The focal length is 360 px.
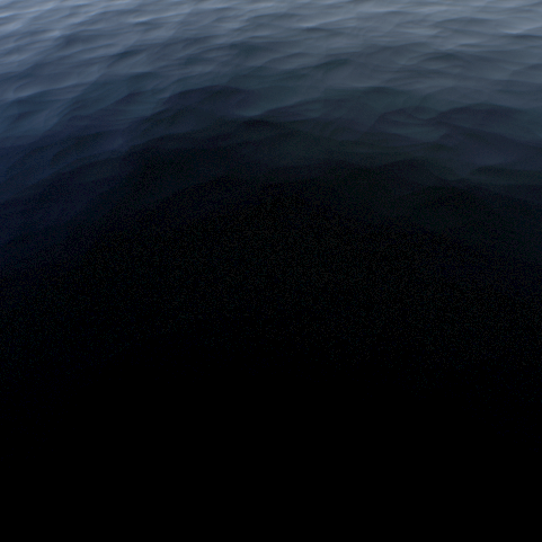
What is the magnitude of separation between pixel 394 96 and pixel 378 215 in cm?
1391

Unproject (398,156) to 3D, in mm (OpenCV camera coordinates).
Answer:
(7714, -6946, 21724)

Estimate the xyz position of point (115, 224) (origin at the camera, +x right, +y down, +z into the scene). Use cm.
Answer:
(-810, -242, 1910)

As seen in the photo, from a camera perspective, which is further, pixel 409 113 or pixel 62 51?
pixel 62 51

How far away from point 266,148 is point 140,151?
8.19 m

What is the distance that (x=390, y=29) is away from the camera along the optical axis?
36.6 m

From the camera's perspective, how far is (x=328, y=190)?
19.9m

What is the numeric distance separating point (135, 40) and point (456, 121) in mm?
33534

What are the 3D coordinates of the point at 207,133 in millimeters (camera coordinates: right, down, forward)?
(-4265, -9377, 24883)

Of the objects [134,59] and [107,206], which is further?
[134,59]

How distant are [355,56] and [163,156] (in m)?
20.7

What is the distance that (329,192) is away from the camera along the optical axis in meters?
19.8

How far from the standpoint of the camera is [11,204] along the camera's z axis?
68.4 ft

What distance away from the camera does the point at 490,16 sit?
37793 mm

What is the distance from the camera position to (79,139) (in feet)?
83.1

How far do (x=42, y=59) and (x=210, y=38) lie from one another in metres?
16.5

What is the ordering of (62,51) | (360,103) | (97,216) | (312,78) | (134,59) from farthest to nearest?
(62,51) > (134,59) > (312,78) > (360,103) > (97,216)

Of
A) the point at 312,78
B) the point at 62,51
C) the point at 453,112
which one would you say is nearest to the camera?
the point at 453,112

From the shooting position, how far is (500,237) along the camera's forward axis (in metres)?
16.8

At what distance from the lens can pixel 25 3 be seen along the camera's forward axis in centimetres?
5151

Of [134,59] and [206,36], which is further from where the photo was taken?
[206,36]

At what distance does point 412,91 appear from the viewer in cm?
2727

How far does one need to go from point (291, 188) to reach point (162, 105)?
14707 mm
